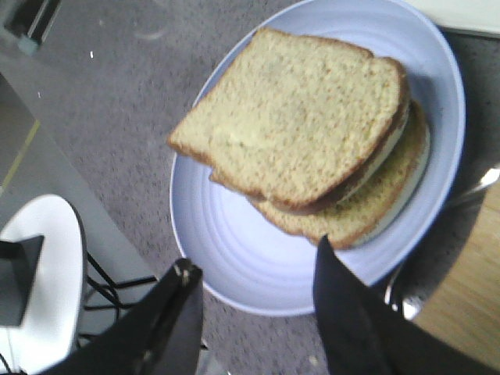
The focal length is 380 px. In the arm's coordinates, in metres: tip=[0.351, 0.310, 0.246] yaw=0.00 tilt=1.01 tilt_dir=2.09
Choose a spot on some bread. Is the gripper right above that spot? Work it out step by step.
Bread: pixel (301, 108)
Where the gripper would land: (399, 318)
Gap right in the image ≈ -0.013 m
Gap up in the image ≈ 0.106 m
Image right, in the arm's axes = (cos(yaw), sin(yaw)) = (cos(0.00), sin(0.00)) = (1.000, 0.000)
Image up, in the arm's axes = (-sin(yaw), cos(yaw)) = (0.000, 1.000)
Move = gap right · image right + gap up · image up = -0.013 · (1.000, 0.000) + 0.106 · (0.000, 1.000) = (-0.013, 0.106) m
Goal = tip + move = (0.351, 0.310) + (-0.013, 0.106) = (0.338, 0.416) m
Distance to move = √((-0.013)² + 0.106²) = 0.107 m
Lined up (within 0.02 m)? 0.107 ≥ 0.02, so no
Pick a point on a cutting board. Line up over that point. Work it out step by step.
Cutting board: pixel (461, 314)
Where the gripper would land: (399, 318)
Gap right in the image ≈ 0.032 m
Gap up in the image ≈ -0.002 m
Image right, in the arm's axes = (cos(yaw), sin(yaw)) = (cos(0.00), sin(0.00)) = (1.000, 0.000)
Image up, in the arm's axes = (-sin(yaw), cos(yaw)) = (0.000, 1.000)
Move = gap right · image right + gap up · image up = 0.032 · (1.000, 0.000) + (-0.002) · (0.000, 1.000) = (0.032, -0.002) m
Goal = tip + move = (0.351, 0.310) + (0.032, -0.002) = (0.383, 0.308) m
Distance to move = √(0.032² + (-0.002)²) = 0.032 m
Lined up before the move (within 0.02 m)? 0.032 ≥ 0.02, so no
